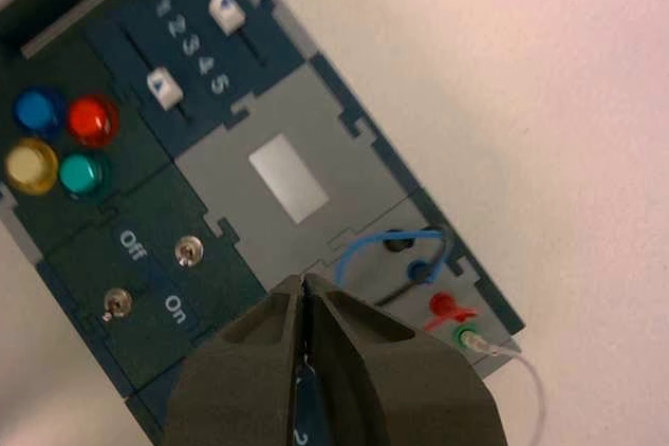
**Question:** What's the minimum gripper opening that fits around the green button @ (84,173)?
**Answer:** 2.5 centimeters

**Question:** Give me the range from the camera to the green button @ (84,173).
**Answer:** 26.4 centimeters

